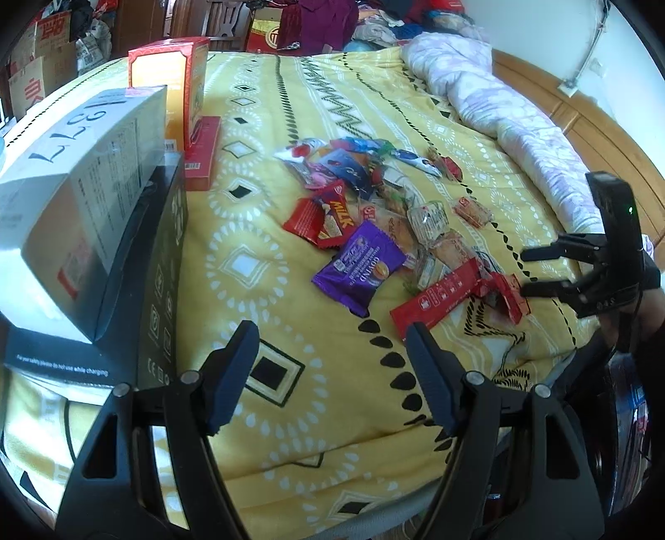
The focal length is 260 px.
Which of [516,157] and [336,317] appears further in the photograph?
[516,157]

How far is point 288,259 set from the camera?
0.226m

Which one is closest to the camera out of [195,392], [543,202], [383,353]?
[195,392]

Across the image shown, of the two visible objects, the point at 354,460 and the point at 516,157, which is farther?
the point at 516,157

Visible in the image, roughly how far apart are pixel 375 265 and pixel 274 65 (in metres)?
0.858

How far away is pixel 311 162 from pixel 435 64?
0.866 metres

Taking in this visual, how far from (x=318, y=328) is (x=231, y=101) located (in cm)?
46.1

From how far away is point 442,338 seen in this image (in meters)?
0.204

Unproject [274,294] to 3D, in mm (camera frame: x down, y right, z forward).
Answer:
(23, -43, 200)

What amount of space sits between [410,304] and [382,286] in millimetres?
39

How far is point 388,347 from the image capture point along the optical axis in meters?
0.188

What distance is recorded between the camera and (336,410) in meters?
0.152

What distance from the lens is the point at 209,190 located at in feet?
0.819

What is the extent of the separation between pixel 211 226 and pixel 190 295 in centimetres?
7.5

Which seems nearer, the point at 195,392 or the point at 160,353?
the point at 195,392

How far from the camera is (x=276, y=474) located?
0.386 feet

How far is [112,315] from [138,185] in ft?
0.274

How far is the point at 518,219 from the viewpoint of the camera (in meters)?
0.418

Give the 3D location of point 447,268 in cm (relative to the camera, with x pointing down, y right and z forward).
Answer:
(0.3, 12.2, 24.1)

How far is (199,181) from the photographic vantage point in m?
0.243

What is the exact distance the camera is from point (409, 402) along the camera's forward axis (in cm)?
16.0

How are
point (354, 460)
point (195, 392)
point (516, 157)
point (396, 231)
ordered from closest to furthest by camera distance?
point (195, 392)
point (354, 460)
point (396, 231)
point (516, 157)

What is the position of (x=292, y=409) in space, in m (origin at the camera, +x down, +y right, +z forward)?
(0.093, -0.023, 0.145)
